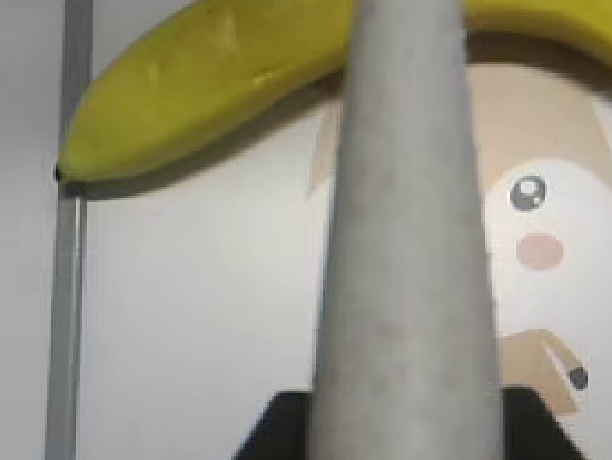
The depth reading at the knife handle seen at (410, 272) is 9.9 cm.
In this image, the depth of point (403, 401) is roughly 9.3 cm.
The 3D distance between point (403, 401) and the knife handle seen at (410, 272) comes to 1.2 cm.
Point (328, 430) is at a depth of 9.5 cm.
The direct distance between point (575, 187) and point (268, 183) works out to 8.6 cm.
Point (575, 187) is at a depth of 30.2 cm.
